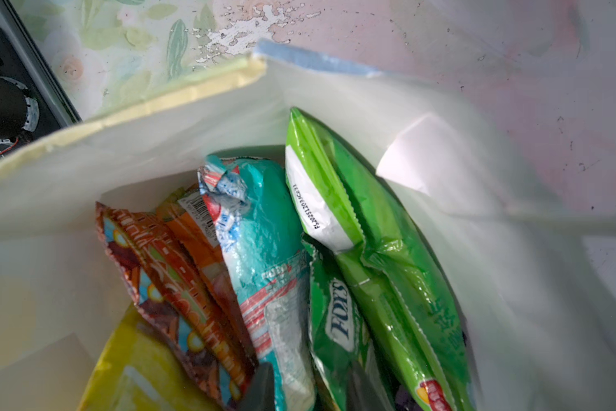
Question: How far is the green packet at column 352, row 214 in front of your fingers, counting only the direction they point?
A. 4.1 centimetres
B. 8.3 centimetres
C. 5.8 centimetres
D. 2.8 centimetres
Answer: C

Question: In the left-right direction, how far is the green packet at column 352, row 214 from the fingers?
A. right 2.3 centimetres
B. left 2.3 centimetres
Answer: A

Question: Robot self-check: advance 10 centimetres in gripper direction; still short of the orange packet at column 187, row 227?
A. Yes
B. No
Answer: B

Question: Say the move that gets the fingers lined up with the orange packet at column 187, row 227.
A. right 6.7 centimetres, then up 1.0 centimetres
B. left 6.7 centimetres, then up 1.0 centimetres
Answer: B

